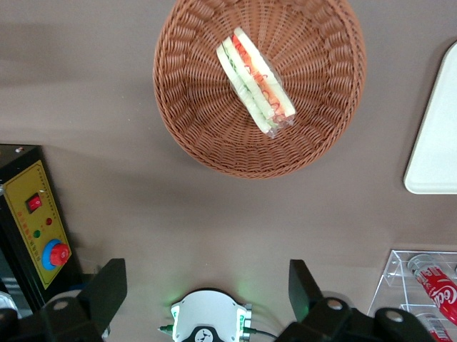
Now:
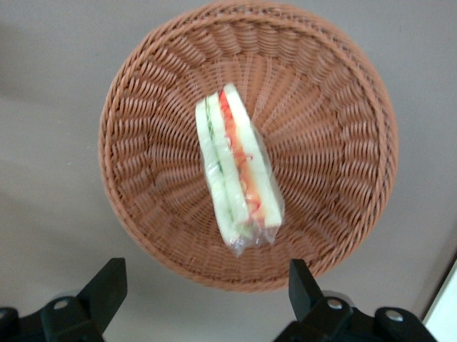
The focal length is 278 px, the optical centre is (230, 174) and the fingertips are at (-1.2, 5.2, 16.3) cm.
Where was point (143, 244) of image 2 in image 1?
[202, 159]
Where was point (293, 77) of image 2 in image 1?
[281, 9]
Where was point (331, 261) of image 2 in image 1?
[333, 138]
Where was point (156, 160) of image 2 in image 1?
[194, 99]
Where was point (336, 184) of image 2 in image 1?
[327, 84]
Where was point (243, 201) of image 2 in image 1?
[268, 104]
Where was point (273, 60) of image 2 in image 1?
[264, 0]
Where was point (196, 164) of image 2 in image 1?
[224, 95]
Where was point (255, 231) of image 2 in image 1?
[280, 121]
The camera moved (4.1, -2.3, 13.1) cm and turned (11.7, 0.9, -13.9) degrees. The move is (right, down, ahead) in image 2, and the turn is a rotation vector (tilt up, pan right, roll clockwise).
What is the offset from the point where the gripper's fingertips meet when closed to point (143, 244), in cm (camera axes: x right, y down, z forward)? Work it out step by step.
In image 1: (202, 159)
Lens distortion: small
With the camera's turn undone = (202, 159) rotated by (-11.7, -0.9, 13.9) degrees = (195, 209)
Parallax in x = 195 - 143 = 52 px
Pixels from centre = 195 - 230 = -35 px
Depth = (focal length * move right - pixels from centre * move ahead) / parallax = (278 * 4.1 - (-35) * 13.1) / 52 = (1139.8 - (-458.5)) / 52 = 1598.3 / 52 = 30.7 cm
Right of the camera = (x - centre x) * depth / focal length = (143 - 230) * 30.7 / 278 = -9.6 cm
Down from the camera = (y - centre y) * depth / focal length = (244 - 174) * 30.7 / 278 = 7.7 cm
From the fingertips = (right, down, depth) - fingertips = (-9.6, 7.7, 30.7) - (-1.2, 5.2, 16.3) = (-8.4, 2.5, 14.4) cm
Would closing now pinch that exact spot? no
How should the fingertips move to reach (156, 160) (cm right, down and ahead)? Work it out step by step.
In image 1: (194, 99)
Lens distortion: small
With the camera's turn undone = (194, 99) rotated by (-11.7, -0.9, 13.9) degrees = (203, 150)
Parallax in x = 203 - 156 = 47 px
Pixels from centre = 203 - 230 = -27 px
Depth = (focal length * move right - pixels from centre * move ahead) / parallax = (278 * 4.1 - (-27) * 13.1) / 47 = (1139.8 - (-353.7)) / 47 = 1493.5 / 47 = 31.8 cm
Right of the camera = (x - centre x) * depth / focal length = (156 - 230) * 31.8 / 278 = -8.5 cm
Down from the camera = (y - centre y) * depth / focal length = (160 - 174) * 31.8 / 278 = -1.6 cm
From the fingertips = (right, down, depth) - fingertips = (-8.5, -1.6, 31.8) - (-1.2, 5.2, 16.3) = (-7.3, -6.8, 15.5) cm
Would closing now pinch that exact spot? no
